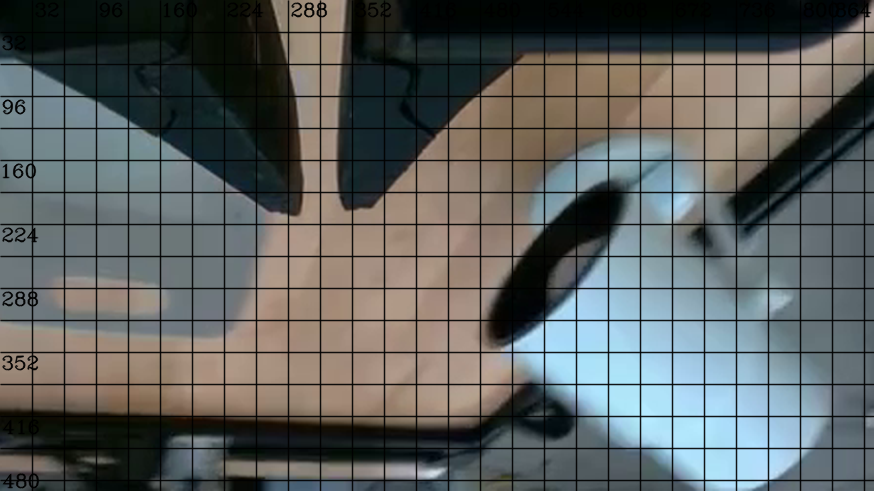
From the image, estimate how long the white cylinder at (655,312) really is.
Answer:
204 mm
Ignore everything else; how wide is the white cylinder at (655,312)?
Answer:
113 mm
